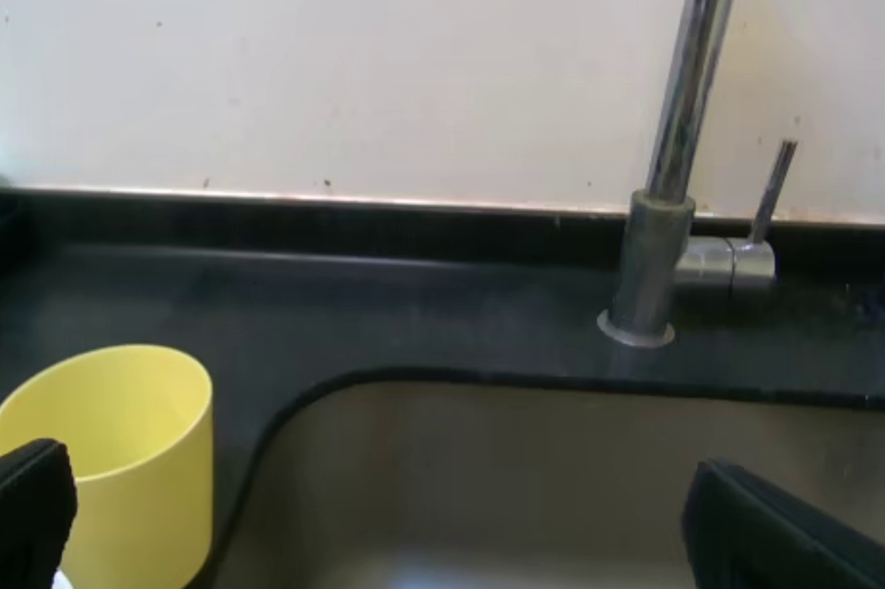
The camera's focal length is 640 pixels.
Does a leftward translation of the gripper move it toward the faucet?
A. No
B. Yes

A.

Horizontally speaking, would a leftward step take the gripper away from the yellow cup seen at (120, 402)?
A. No
B. Yes

A.

Moving the gripper 590 millimeters ahead, are its fingertips carried past the faucet?
A. No
B. Yes

B.

Taking the yellow cup as the reference, is the faucet farther or closer from the camera's point of view?
A. farther
B. closer

A.

For moving the yellow cup to the faucet, state the direction in the image: up or down.
A. up
B. down

A.

